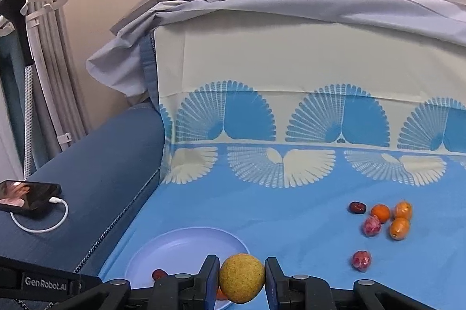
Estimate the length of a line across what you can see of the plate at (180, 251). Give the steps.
Real size ≈ 18.9 cm
Edges: (126, 269), (235, 236)
Size in pixels = √((235 − 126)² + (269 − 236)²) = 114 px
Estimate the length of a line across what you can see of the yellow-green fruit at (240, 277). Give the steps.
Real size ≈ 2.2 cm
Edges: (224, 294), (258, 260)
Size in pixels = √((258 − 224)² + (294 − 260)²) = 48 px
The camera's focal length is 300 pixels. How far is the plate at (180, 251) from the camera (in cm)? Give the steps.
Distance = focal length × real size ÷ size in pixels = 300 × 18.9 ÷ 114 = 49.7 cm
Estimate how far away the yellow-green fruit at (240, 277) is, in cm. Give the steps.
Distance = focal length × real size ÷ size in pixels = 300 × 2.2 ÷ 48 = 13.8 cm
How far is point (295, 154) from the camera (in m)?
0.738
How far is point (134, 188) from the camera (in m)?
0.610
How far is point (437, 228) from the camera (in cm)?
45.9
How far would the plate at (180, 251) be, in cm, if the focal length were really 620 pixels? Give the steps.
Distance = focal length × real size ÷ size in pixels = 620 × 18.9 ÷ 114 = 102.8 cm
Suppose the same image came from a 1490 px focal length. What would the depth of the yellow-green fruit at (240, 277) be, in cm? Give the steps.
Distance = focal length × real size ÷ size in pixels = 1490 × 2.2 ÷ 48 = 68.3 cm
